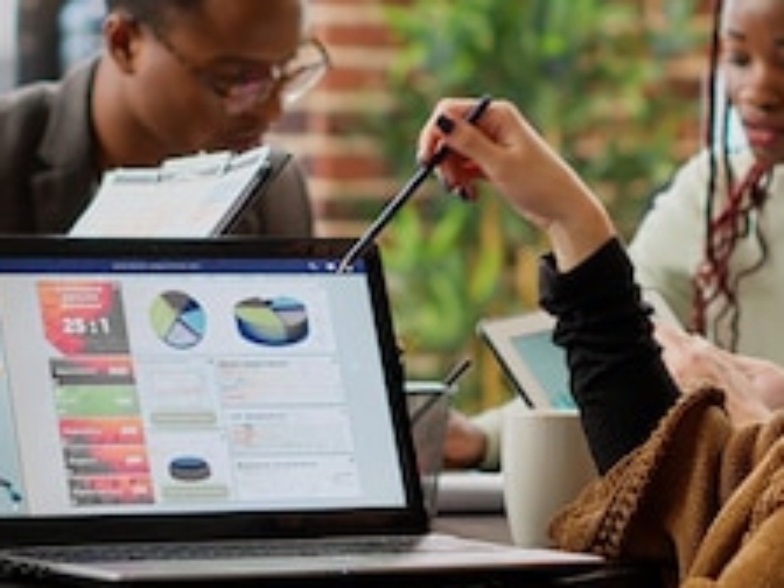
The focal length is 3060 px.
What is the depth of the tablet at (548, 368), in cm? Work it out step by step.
Opposite edges: (500, 365), (678, 325)
True size ~ 15.6 cm
Size in the image = sqrt((678 - 500)**2 + (365 - 325)**2) = 182 px
Depth = focal length * true size / size in the image = 3060 * 15.6 / 182 = 262.3 cm
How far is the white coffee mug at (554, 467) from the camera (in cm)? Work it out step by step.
Opposite edges: (542, 410), (542, 547)
True size ~ 10.8 cm
Size in the image = 547 - 410 = 137 px
Depth = focal length * true size / size in the image = 3060 * 10.8 / 137 = 241.2 cm
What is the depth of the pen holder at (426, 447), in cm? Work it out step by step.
Opposite edges: (429, 381), (429, 511)
True size ~ 10.5 cm
Size in the image = 511 - 381 = 130 px
Depth = focal length * true size / size in the image = 3060 * 10.5 / 130 = 247.2 cm
